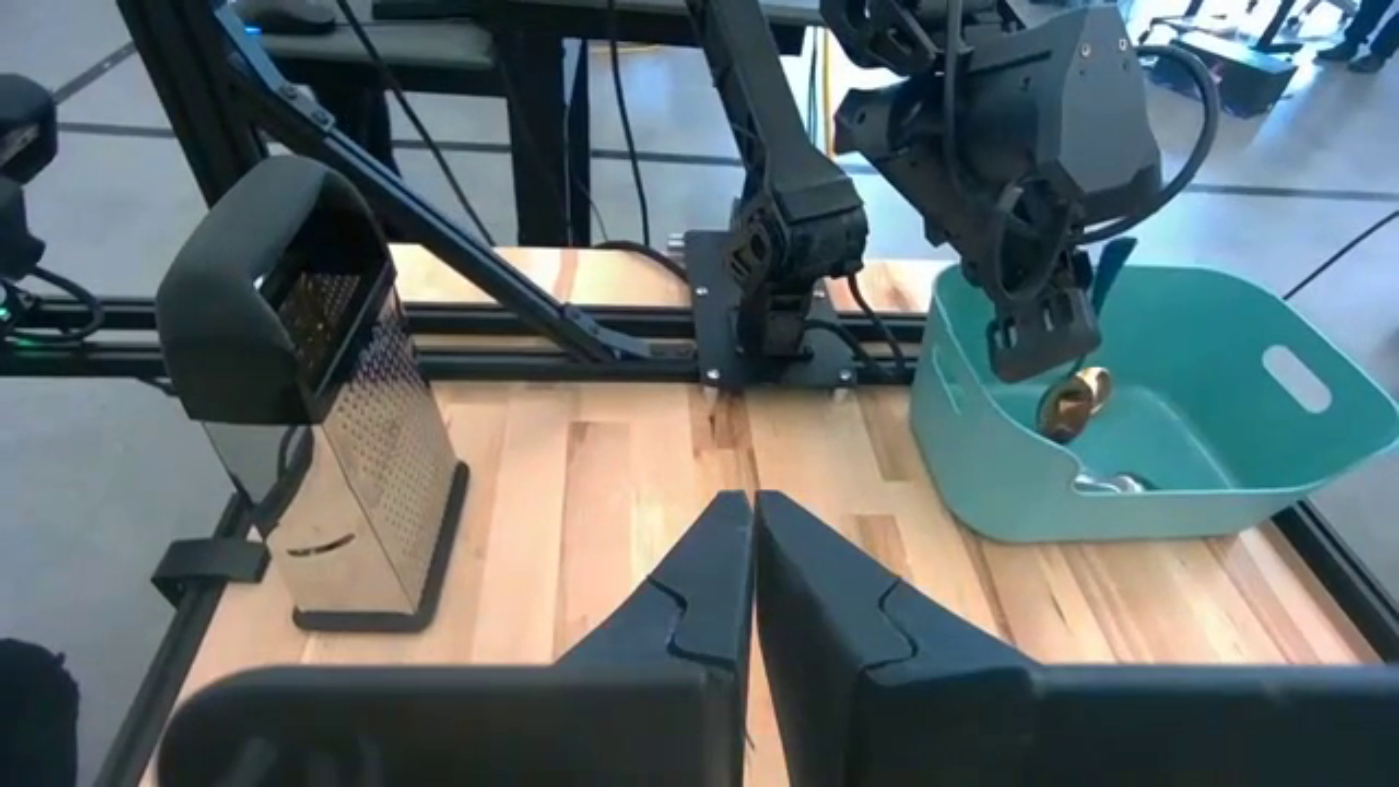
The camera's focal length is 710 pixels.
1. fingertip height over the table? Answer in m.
The tips are 0.315 meters up.
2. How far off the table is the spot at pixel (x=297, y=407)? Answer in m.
It's 0.182 meters up.
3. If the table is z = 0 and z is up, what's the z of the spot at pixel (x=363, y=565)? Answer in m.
It's 0.060 meters up.
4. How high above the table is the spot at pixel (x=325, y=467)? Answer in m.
Its height is 0.142 meters.
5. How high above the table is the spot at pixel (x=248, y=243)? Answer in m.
Its height is 0.239 meters.
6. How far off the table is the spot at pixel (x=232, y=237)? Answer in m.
It's 0.241 meters up.
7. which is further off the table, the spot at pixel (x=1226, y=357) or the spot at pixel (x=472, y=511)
It's the spot at pixel (x=1226, y=357).
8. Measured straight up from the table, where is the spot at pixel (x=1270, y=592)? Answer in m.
It's 0.000 meters up.
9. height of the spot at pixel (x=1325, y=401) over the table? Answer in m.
It's 0.093 meters up.
